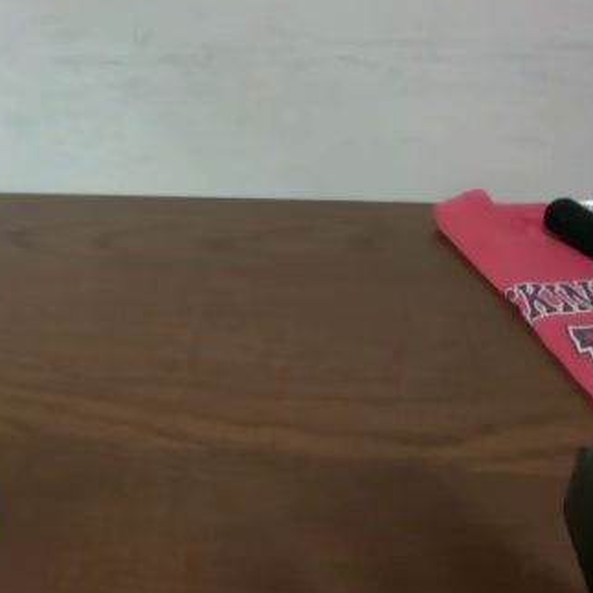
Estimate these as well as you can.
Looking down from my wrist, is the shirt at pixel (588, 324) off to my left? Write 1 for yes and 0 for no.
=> 0
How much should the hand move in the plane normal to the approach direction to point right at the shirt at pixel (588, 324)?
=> 21.4 cm to the right and 12.2 cm down
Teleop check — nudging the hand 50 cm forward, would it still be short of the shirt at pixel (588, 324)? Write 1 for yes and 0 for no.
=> 0
